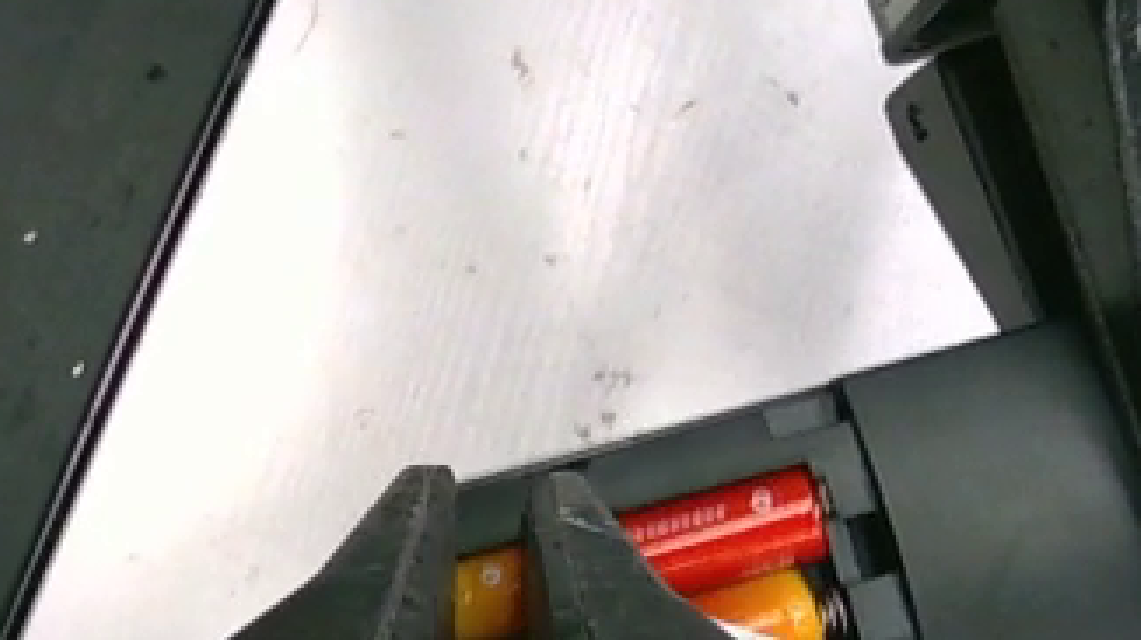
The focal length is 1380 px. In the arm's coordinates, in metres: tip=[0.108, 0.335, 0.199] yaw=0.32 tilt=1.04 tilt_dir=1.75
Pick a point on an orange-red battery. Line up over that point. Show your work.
Orange-red battery: at (726, 533)
Where the gripper would land: (486, 508)
Gap right in the image ≈ 0.025 m
Gap up in the image ≈ -0.003 m
Image right, in the arm's axes = (cos(yaw), sin(yaw)) = (cos(0.32), sin(0.32)) = (0.949, 0.315)
Image up, in the arm's axes = (-sin(yaw), cos(yaw)) = (-0.315, 0.949)
Move = gap right × image right + gap up × image up = 0.025 × (0.949, 0.315) + (-0.003) × (-0.315, 0.949) = (0.025, 0.005) m
New position = tip + move = (0.108, 0.335) + (0.025, 0.005) = (0.133, 0.340) m
Distance to move = √(0.025² + 0.005²) = 0.025 m
Lined up before moving (within 0.02 m)? 0.025 ≥ 0.02, so no
